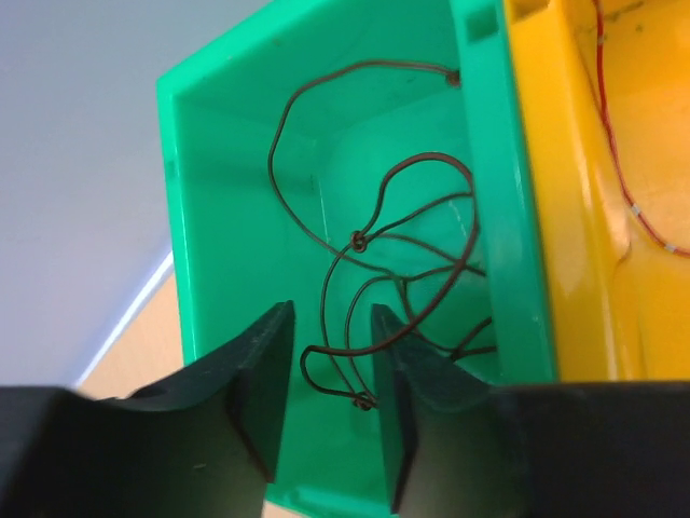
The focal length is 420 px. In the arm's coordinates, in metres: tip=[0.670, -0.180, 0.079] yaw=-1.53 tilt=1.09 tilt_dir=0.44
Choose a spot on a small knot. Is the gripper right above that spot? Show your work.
Small knot: at (358, 242)
Where the gripper would land: (391, 307)
Error right in the image: about -0.015 m
Error up in the image: about 0.030 m
Image right, in the arm's axes = (cos(yaw), sin(yaw)) = (cos(-1.53), sin(-1.53)) = (0.041, -0.999)
Image up, in the arm's axes = (-sin(yaw), cos(yaw)) = (0.999, 0.041)
Move = error right * image right + error up * image up = -0.015 * (0.041, -0.999) + 0.030 * (0.999, 0.041) = (0.029, 0.016) m
Goal = tip + move = (0.670, -0.180) + (0.029, 0.016) = (0.699, -0.164) m
Length of the move = sqrt(0.029^2 + 0.016^2) = 0.033 m
Lined up (within 0.02 m)? 0.033 >= 0.02, so no
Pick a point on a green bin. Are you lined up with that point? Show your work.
Green bin: at (245, 258)
Where the gripper would land: (391, 307)
Error right in the image: about -0.032 m
Error up in the image: about 0.019 m
Image right, in the arm's axes = (cos(yaw), sin(yaw)) = (cos(-1.53), sin(-1.53)) = (0.041, -0.999)
Image up, in the arm's axes = (-sin(yaw), cos(yaw)) = (0.999, 0.041)
Move = error right * image right + error up * image up = -0.032 * (0.041, -0.999) + 0.019 * (0.999, 0.041) = (0.018, 0.033) m
Goal = tip + move = (0.670, -0.180) + (0.018, 0.033) = (0.688, -0.147) m
Length of the move = sqrt(0.018^2 + 0.033^2) = 0.038 m
Lined up (within 0.02 m)? 0.038 >= 0.02, so no
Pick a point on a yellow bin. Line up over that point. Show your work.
Yellow bin: at (602, 312)
Where the gripper would land: (391, 307)
Error right in the image: about 0.086 m
Error up in the image: about 0.002 m
Image right, in the arm's axes = (cos(yaw), sin(yaw)) = (cos(-1.53), sin(-1.53)) = (0.041, -0.999)
Image up, in the arm's axes = (-sin(yaw), cos(yaw)) = (0.999, 0.041)
Move = error right * image right + error up * image up = 0.086 * (0.041, -0.999) + 0.002 * (0.999, 0.041) = (0.006, -0.086) m
Goal = tip + move = (0.670, -0.180) + (0.006, -0.086) = (0.676, -0.266) m
Length of the move = sqrt(0.006^2 + (-0.086)^2) = 0.086 m
Lined up to begin with (within 0.02 m)? 0.086 >= 0.02, so no
